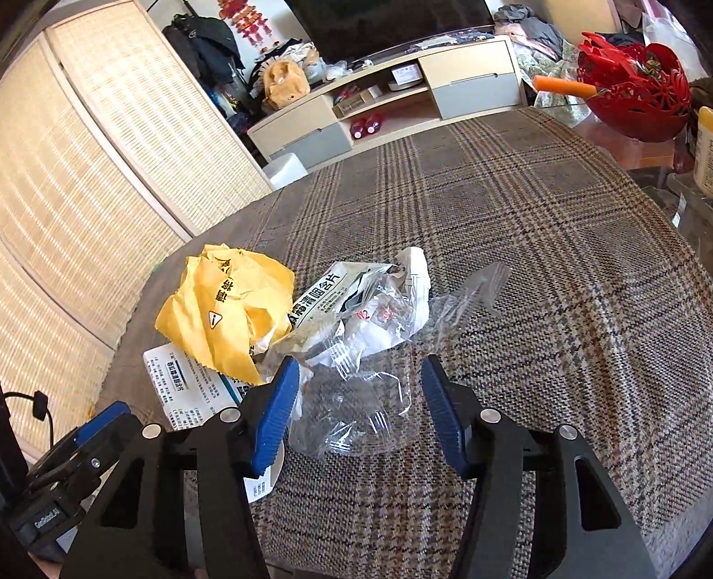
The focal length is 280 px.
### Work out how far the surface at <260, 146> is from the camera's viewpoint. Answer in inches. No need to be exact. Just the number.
54

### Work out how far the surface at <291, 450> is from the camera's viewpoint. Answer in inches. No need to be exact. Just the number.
7

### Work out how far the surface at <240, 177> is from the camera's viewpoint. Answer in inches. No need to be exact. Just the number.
39

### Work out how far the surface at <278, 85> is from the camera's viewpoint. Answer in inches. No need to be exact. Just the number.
45

